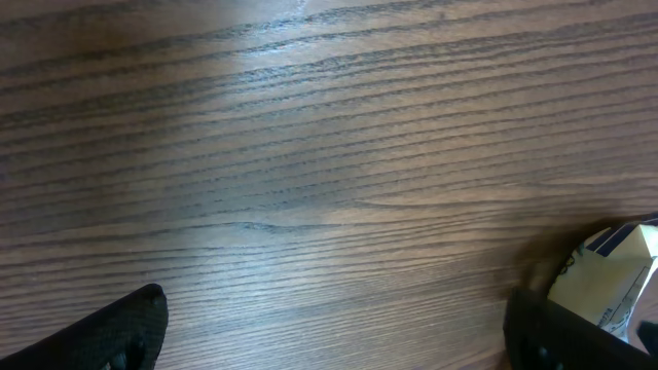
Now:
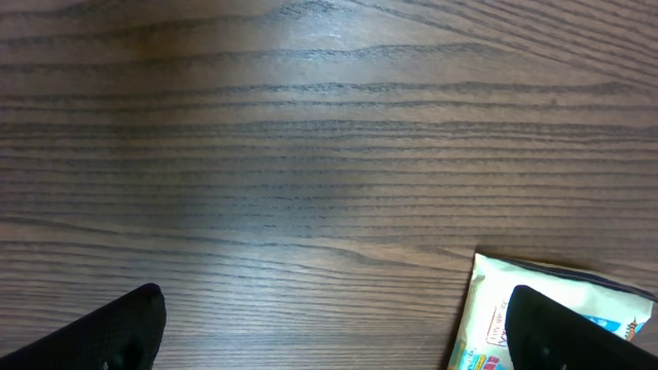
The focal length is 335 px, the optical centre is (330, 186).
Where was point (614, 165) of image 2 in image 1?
[530, 78]
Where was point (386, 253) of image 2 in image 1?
[297, 218]
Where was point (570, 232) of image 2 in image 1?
[500, 159]
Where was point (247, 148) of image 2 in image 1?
[94, 130]
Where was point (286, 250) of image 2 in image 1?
[181, 234]
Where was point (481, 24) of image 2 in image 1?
out of view
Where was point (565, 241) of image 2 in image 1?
[498, 169]
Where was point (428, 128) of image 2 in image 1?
[302, 71]
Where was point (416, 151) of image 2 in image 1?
[297, 99]
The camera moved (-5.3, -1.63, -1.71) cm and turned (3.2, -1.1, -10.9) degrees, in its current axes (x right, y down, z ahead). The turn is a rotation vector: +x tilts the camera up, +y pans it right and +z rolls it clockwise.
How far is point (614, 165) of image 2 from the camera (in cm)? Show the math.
Match in image 1: (530, 78)
Lens distortion: small
Corrected for the turn = (530, 78) rotated by (-3.2, 1.1, 10.9) degrees = (551, 137)
Parallax in x = 551 − 614 = -63 px
Pixels from centre = 551 − 330 = 221 px
Depth = (focal length × move right − pixels from centre × move ahead) ÷ parallax = (335 × (-5.3) − 221 × (-1.71)) ÷ (-63) = (-1775.5 − (-377.91)) ÷ (-63) = -1397.59 ÷ (-63) = 22.2 cm
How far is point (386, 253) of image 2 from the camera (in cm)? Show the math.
Match in image 1: (297, 218)
Lens distortion: small
Corrected for the turn = (297, 218) rotated by (-3.2, 1.1, 10.9) degrees = (296, 231)
Parallax in x = 296 − 386 = -90 px
Pixels from centre = 296 − 330 = -34 px
Depth = (focal length × move right − pixels from centre × move ahead) ÷ parallax = (335 × (-5.3) − (-34) × (-1.71)) ÷ (-90) = (-1775.5 − 58.14) ÷ (-90) = -1833.64 ÷ (-90) = 20.4 cm
